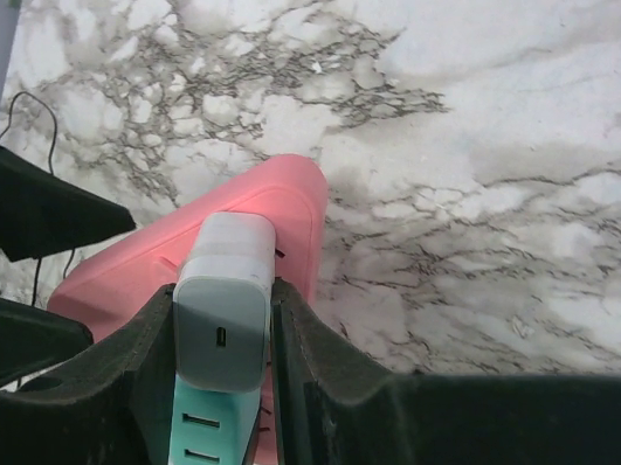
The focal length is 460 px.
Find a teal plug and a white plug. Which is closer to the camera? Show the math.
Teal plug: at (212, 421), depth ~ 15.0 cm
White plug: at (225, 286), depth ~ 12.4 cm
Comparison: 12.4 < 15.0
Answer: white plug
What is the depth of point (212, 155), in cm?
34.6
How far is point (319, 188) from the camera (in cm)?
16.1
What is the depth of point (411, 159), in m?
0.254
